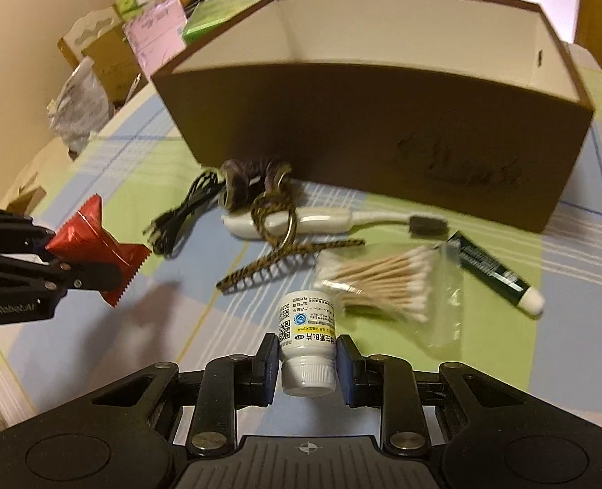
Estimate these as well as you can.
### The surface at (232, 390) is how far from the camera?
7.7 centimetres

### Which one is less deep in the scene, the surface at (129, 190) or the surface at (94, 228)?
the surface at (94, 228)

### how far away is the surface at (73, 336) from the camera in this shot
25.5 centimetres

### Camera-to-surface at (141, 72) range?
105.7 centimetres

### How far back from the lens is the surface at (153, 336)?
23.9 centimetres

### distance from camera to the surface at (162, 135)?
42.3 centimetres

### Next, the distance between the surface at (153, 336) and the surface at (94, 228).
9.7 centimetres

